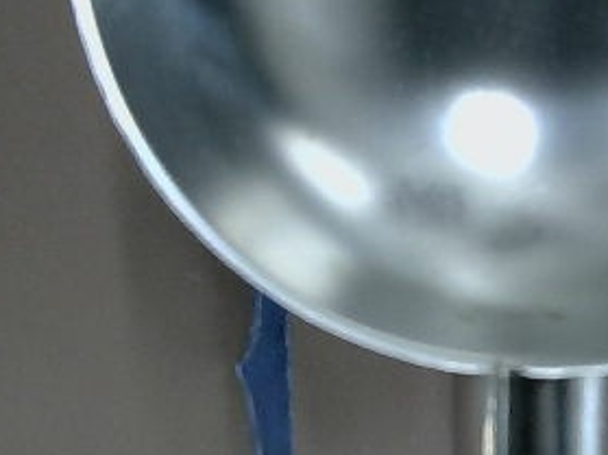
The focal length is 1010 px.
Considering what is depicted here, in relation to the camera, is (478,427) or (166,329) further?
(166,329)

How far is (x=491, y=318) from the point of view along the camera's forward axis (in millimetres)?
118

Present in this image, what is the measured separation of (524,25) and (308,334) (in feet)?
0.240

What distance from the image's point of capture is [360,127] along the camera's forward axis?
0.137 meters

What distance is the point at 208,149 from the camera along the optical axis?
12.5cm

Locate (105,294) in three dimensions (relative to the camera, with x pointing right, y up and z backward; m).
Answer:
(-0.035, -0.012, -0.186)

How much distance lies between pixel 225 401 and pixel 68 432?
0.097ft

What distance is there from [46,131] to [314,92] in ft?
0.204

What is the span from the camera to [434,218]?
0.434 ft

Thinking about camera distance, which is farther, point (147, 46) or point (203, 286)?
point (203, 286)

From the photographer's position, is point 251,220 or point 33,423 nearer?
point 251,220

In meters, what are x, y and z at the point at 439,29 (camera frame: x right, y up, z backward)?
(0.019, 0.028, -0.142)

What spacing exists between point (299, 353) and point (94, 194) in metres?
0.046

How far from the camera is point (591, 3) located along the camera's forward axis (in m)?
0.141

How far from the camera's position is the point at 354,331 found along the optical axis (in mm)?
112

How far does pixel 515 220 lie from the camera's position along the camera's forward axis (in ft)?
0.435

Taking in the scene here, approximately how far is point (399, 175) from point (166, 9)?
0.036 m

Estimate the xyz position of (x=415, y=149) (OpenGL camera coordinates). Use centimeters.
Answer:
(1.5, 1.1, -13.7)

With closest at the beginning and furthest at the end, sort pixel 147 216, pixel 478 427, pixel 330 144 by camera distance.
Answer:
pixel 478 427 → pixel 330 144 → pixel 147 216

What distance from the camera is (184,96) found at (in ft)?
0.411

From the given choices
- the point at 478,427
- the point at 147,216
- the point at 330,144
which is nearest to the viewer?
the point at 478,427

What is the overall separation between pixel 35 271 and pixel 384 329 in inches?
3.62

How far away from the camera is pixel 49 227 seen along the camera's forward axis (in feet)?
0.602
